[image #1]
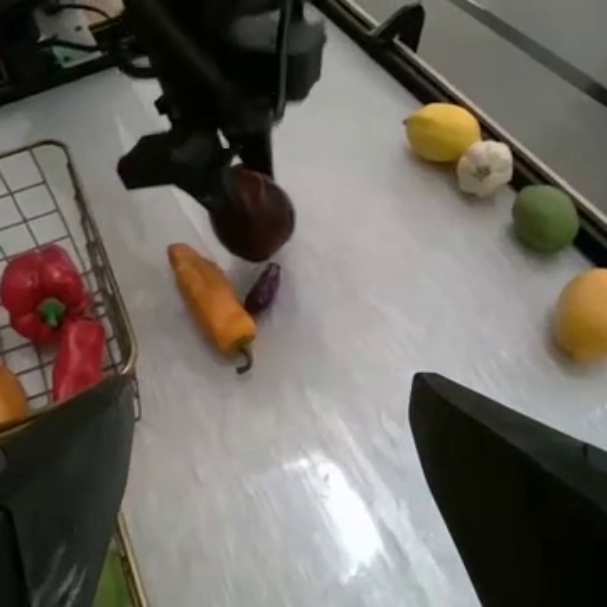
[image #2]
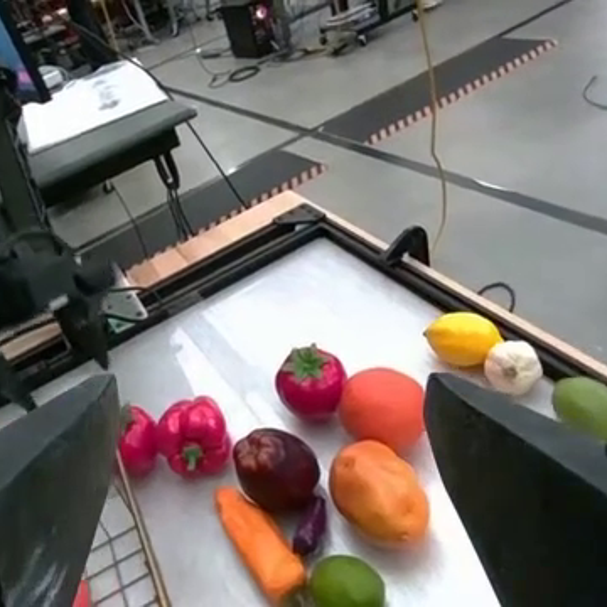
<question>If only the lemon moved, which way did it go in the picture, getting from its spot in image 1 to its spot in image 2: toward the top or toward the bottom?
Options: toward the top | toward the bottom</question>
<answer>toward the bottom</answer>
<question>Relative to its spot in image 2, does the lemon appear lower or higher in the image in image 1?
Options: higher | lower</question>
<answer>higher</answer>
